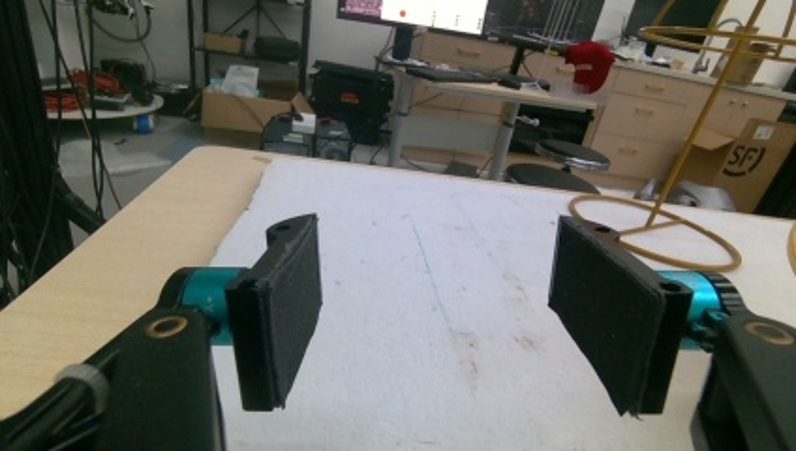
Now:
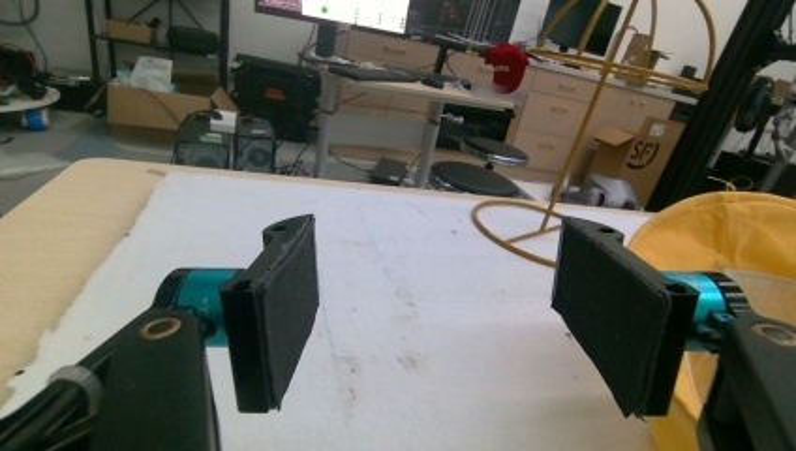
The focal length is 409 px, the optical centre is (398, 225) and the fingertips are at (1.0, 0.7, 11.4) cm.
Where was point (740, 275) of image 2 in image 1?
out of view
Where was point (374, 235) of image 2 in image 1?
[473, 221]
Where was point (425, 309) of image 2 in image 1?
[535, 293]
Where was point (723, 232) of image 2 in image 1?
out of view
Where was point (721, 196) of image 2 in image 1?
out of view
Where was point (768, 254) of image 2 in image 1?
out of view
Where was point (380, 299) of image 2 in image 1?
[488, 281]
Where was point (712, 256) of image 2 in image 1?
out of view
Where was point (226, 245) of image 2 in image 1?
[334, 223]
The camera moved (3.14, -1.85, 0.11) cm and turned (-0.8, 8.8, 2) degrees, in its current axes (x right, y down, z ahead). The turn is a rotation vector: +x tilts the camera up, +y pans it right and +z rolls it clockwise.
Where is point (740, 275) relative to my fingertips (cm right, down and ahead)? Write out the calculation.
Same point in image 1: out of view, so can't triangulate
Estimated depth ≈ 22.6 cm
Right of the camera ≈ 19.1 cm
Down from the camera ≈ 2.8 cm
Offset = (right, down, depth) - fingertips = (19.1, 2.8, 22.6) - (1.0, 0.7, 11.4) = (18.1, 2.1, 11.2) cm
Between the fingers? no
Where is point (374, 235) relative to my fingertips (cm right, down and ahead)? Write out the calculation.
Same point in image 1: (473, 221)
Lens distortion: small
With the camera's turn undone = (473, 221) rotated by (0.8, -8.8, -2) degrees = (409, 214)
Disparity in x = 409 - 374 = 35 px
Pixels from centre = 409 - 398 = 11 px
Depth = (focal length * move right - pixels from centre * move ahead) / disparity = (409 * 3.14 - 11 * 0.11) / 35 = (1284.26 - 1.21) / 35 = 1283.05 / 35 = 36.7 cm
Right of the camera = (x - centre x) * depth / focal length = (374 - 398) * 36.7 / 409 = -2.2 cm
Down from the camera = (y - centre y) * depth / focal length = (235 - 225) * 36.7 / 409 = 0.9 cm
Offset = (right, down, depth) - fingertips = (-2.2, 0.9, 36.7) - (1.0, 0.7, 11.4) = (-3.2, 0.2, 25.3) cm
Between the fingers? no
